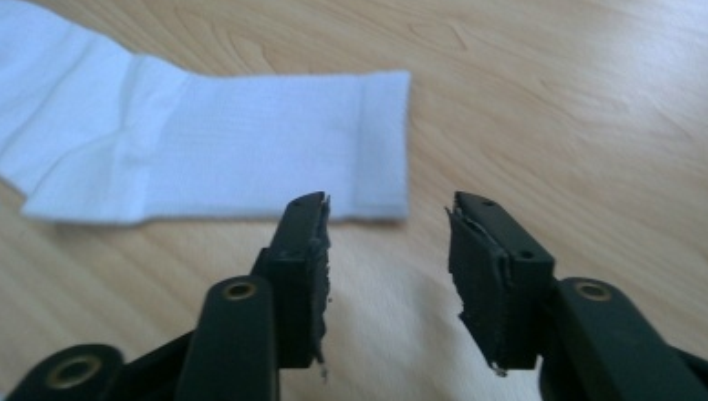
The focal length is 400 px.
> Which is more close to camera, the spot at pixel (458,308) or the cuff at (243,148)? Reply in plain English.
That's the spot at pixel (458,308).
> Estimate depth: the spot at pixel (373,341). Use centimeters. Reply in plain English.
About 12.9cm.
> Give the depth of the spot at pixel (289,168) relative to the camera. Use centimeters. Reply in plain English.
Depth: 16.0cm.
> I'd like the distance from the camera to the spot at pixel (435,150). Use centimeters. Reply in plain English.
16.2cm, roughly.
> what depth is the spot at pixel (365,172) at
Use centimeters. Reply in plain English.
That's 15.8cm.
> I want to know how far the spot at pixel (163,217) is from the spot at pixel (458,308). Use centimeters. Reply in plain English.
Approximately 11.5cm.
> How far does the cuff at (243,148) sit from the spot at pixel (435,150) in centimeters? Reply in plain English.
Close to 7.9cm.
